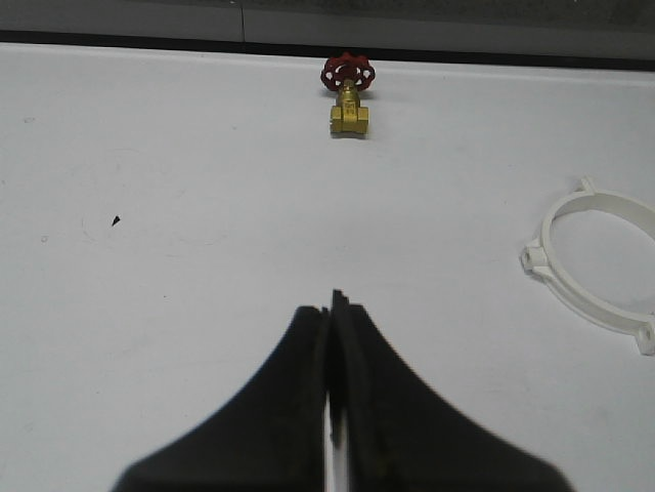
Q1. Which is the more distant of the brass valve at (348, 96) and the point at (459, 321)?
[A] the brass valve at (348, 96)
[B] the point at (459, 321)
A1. [A] the brass valve at (348, 96)

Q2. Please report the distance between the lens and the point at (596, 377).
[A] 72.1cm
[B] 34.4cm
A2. [B] 34.4cm

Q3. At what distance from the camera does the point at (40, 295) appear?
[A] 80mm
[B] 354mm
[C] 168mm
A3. [B] 354mm

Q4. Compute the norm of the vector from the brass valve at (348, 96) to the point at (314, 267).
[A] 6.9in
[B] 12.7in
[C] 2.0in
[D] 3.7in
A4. [A] 6.9in

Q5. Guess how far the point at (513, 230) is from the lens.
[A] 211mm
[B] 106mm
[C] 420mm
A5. [C] 420mm

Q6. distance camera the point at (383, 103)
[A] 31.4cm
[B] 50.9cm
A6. [B] 50.9cm

